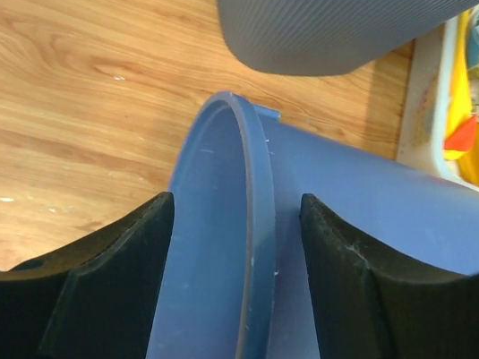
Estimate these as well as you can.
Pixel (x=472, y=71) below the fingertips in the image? no
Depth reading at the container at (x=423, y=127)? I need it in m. about 0.374m
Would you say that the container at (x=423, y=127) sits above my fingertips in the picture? yes
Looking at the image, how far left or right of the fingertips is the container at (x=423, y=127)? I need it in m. 0.193m right
